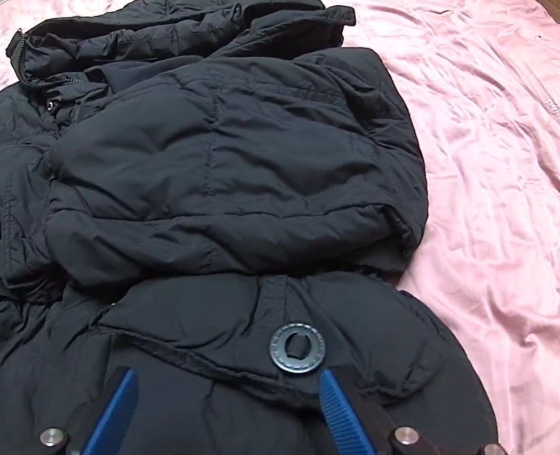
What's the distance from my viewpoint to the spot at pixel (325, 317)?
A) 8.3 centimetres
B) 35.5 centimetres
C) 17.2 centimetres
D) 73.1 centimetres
C)
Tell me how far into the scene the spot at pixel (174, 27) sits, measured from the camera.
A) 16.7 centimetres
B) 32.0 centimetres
B)
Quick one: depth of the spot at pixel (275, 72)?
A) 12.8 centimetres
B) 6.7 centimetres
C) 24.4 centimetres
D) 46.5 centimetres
C)
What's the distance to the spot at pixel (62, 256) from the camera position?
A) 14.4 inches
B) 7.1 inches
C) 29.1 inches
B)
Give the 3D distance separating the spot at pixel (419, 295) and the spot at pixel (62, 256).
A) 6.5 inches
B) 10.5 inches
B)
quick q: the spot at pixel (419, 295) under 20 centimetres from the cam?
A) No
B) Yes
A)
